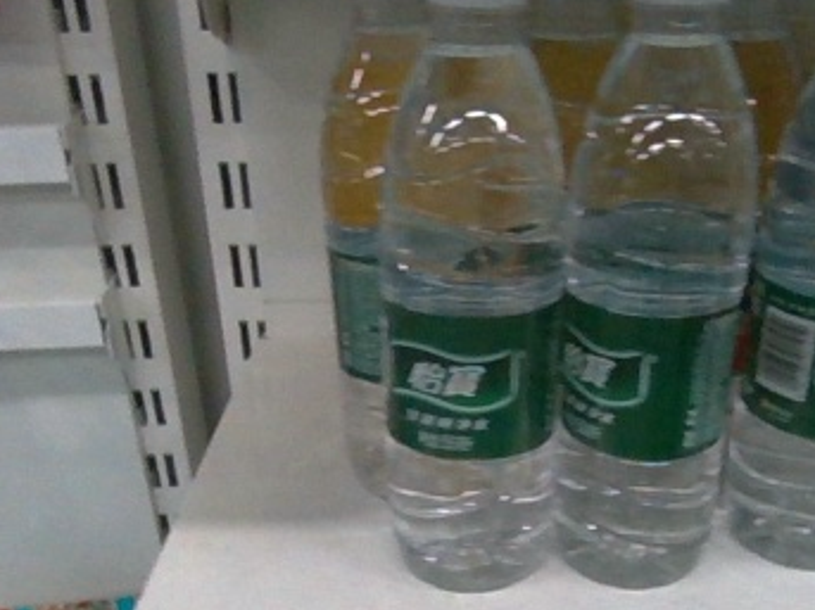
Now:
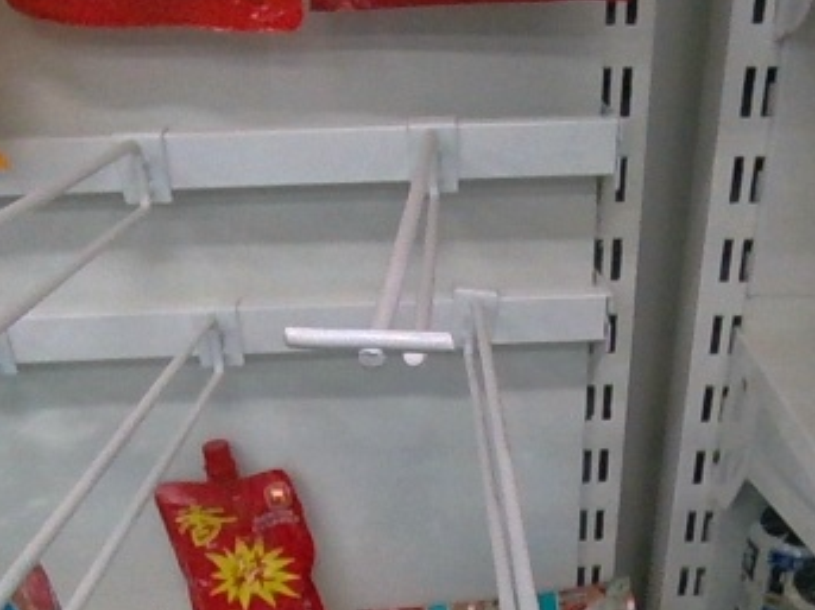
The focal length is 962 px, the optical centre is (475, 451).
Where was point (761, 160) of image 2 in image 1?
[244, 165]
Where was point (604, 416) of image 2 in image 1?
[159, 421]
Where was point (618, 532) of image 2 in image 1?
hidden
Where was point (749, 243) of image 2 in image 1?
[254, 248]
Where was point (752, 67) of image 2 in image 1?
[212, 73]
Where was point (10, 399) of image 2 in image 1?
out of view
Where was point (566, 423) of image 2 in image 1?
[115, 429]
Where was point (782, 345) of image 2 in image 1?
[293, 350]
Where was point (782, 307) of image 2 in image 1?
[299, 312]
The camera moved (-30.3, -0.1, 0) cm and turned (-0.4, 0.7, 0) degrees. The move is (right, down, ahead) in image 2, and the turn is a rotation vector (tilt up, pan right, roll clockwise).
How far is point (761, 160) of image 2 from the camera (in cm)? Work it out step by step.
Same point in image 1: (244, 165)
Lens distortion: small
With the camera's turn undone = (244, 165) rotated by (0.4, -0.7, 0) degrees = (231, 157)
Disparity in x = 231 - 761 = -530 px
Pixels from centre = 231 - 475 = -244 px
Depth = (focal length * move right - pixels from centre * move ahead) / disparity = (962 * (-30.3) - (-244) * 0) / (-530) = (-29148.6 - 0) / (-530) = -29148.6 / (-530) = 55.0 cm
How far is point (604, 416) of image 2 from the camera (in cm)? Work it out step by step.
Same point in image 1: (159, 421)
Lens distortion: small
With the camera's turn undone = (159, 421) rotated by (0.4, -0.7, 0) degrees = (146, 414)
Disparity in x = 146 - 604 = -458 px
Pixels from centre = 146 - 475 = -329 px
Depth = (focal length * move right - pixels from centre * move ahead) / disparity = (962 * (-30.3) - (-329) * 0) / (-458) = (-29148.6 - 0) / (-458) = -29148.6 / (-458) = 63.6 cm
